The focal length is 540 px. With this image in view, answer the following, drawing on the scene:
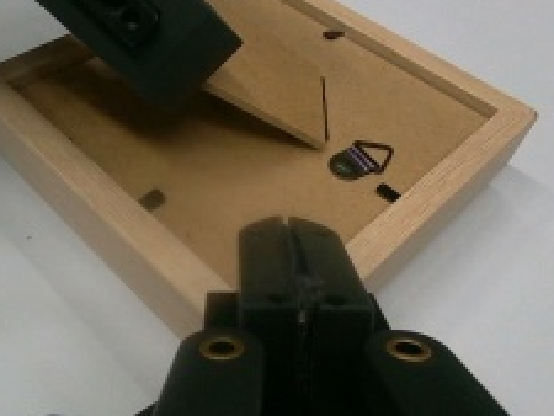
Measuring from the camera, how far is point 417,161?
152 mm

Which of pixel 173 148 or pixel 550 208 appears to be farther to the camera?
pixel 550 208

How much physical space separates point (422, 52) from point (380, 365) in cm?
13.7

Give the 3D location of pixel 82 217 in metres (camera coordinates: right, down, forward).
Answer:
(-0.050, 0.003, 0.134)

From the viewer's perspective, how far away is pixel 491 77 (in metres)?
0.232

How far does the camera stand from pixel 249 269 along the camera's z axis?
0.084 m

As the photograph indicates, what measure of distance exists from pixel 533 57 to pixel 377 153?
134mm

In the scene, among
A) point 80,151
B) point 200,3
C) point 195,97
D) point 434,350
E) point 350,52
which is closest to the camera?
point 434,350

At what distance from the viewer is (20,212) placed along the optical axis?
0.512 feet

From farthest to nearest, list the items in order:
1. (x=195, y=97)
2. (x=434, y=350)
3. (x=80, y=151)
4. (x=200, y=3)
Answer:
(x=195, y=97), (x=80, y=151), (x=200, y=3), (x=434, y=350)

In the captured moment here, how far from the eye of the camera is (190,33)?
110 mm

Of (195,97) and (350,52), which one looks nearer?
(195,97)

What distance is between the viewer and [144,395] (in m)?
0.125

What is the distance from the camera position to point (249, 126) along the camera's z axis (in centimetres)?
15.2

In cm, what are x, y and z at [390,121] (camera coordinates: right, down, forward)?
(3.2, -2.5, 16.1)

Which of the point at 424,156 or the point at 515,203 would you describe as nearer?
the point at 424,156

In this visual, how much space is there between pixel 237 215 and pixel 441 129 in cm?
6.9

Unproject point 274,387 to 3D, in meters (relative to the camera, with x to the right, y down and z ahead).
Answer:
(0.000, 0.026, 0.075)

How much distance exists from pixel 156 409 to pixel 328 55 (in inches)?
5.74

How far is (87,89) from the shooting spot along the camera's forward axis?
0.502 feet

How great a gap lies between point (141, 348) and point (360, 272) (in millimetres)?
64

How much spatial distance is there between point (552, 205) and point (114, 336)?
14.7cm

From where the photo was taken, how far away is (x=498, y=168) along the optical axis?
0.175 m
